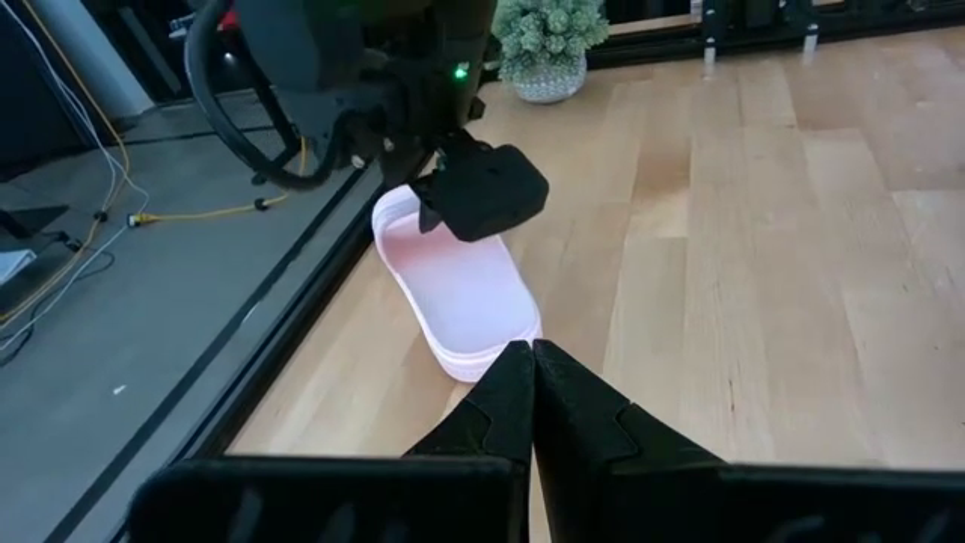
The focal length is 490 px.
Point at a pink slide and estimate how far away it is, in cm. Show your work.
Position in the image: (460, 281)
Edge pixels: (409, 299), (504, 247)
Size in the image = sqrt((504 - 409)^2 + (299 - 247)^2) = 108 px
Real size: about 8.6 cm
Depth = focal length * real size / size in the image = 490 * 8.6 / 108 = 39.0 cm
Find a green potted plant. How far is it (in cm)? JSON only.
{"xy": [548, 30], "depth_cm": 53.3}
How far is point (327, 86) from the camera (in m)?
0.21
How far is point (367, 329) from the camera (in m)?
0.40
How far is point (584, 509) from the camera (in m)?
0.07
